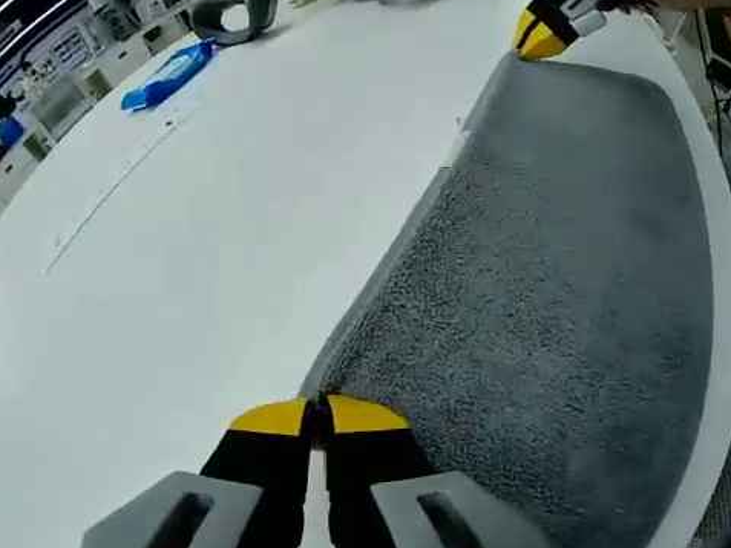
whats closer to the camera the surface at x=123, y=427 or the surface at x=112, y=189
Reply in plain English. From the camera's viewpoint, the closer of the surface at x=123, y=427 and the surface at x=112, y=189 is the surface at x=123, y=427.
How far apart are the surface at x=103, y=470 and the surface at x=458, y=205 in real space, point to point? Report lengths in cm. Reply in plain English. From the surface at x=103, y=470 to the surface at x=458, y=205 it is 26 centimeters.
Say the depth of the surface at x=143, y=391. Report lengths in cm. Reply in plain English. The distance from the camera to the surface at x=143, y=391 is 15 centimeters.
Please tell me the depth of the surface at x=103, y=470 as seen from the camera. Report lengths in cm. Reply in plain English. Measured from the camera, the surface at x=103, y=470 is 12 centimeters away.
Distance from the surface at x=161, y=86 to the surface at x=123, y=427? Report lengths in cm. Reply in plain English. The vector from the surface at x=123, y=427 to the surface at x=161, y=86 has a length of 46 centimeters.
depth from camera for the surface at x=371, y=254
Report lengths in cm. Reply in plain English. The range from the camera to the surface at x=371, y=254 is 17 centimeters.
